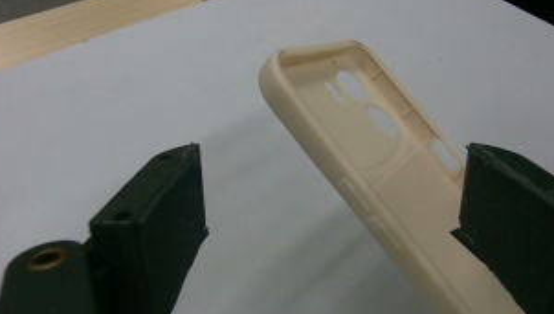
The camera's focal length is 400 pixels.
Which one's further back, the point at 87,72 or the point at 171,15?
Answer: the point at 171,15
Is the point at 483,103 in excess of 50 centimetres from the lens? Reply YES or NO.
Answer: NO
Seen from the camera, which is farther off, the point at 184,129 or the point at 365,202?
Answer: the point at 184,129
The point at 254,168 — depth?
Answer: 27.1 centimetres
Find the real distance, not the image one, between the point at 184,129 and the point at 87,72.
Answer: 10.0 centimetres
